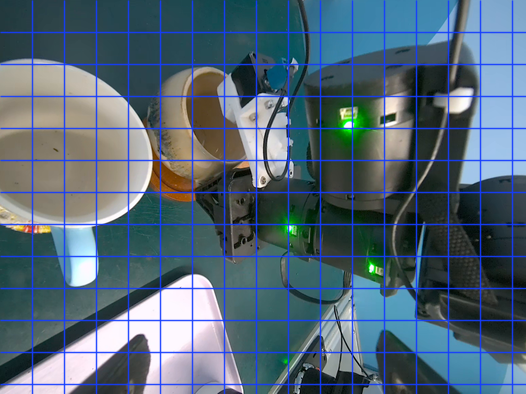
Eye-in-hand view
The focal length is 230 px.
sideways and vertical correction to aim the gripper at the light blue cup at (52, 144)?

Left by 17.2 cm / up by 4.8 cm

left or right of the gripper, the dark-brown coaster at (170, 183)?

Left

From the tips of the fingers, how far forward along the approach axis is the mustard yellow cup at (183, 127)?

Approximately 15.0 cm

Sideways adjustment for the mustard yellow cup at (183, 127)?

Left by 6.7 cm

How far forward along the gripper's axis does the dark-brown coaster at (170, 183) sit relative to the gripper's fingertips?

Approximately 19.4 cm

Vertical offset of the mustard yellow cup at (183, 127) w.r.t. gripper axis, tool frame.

Up by 5.9 cm

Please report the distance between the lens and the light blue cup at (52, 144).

Approximately 19.1 cm

